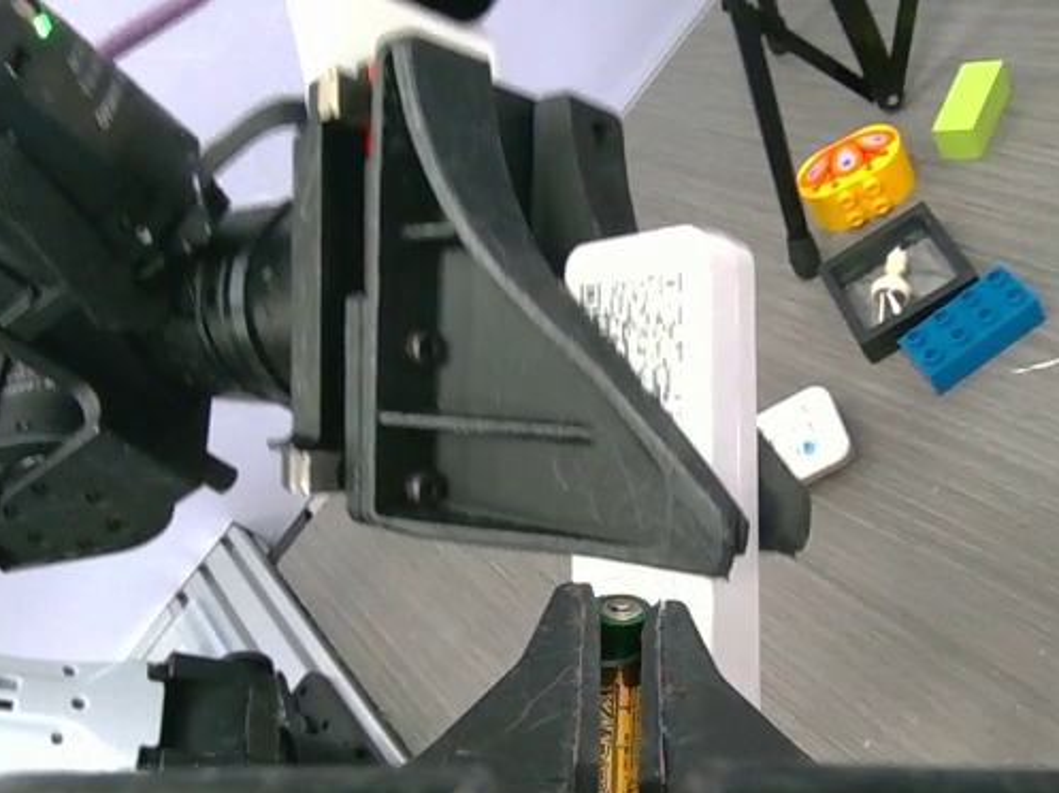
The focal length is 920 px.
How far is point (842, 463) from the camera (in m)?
0.475
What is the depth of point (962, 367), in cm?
46.5
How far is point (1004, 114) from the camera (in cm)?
53.6
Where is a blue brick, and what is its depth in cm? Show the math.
Pixel: (989, 314)
Edge pixels: (918, 367), (1027, 289)
Span in pixels = √((1027 − 918)² + (367 − 289)²) = 134 px
Physical span ≈ 6.4 cm
Distance from the camera = focal length × physical span / span in pixels = 920 × 6.4 / 134 = 43.9 cm
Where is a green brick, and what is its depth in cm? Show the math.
Pixel: (976, 101)
Edge pixels: (950, 158), (993, 61)
Span in pixels = √((993 − 950)² + (158 − 61)²) = 106 px
Physical span ≈ 5.8 cm
Distance from the camera = focal length × physical span / span in pixels = 920 × 5.8 / 106 = 50.3 cm
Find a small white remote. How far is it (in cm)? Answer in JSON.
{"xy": [802, 425], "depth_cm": 48.7}
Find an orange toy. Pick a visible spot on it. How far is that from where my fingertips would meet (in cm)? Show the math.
Where the fingertips would meet: at (627, 619), depth ≈ 14.9 cm
Orange toy: at (857, 180), depth ≈ 53.1 cm
Forward = object depth − fingertip depth = 53.1 − 14.9 = 38.2 cm
Right of the fingertips ≈ 12.5 cm
Down from the fingertips ≈ -21.0 cm
Distance = √(forward² + right² + down²) = √(38.2² + 12.5² + (-21.0)²) = 45.3 cm
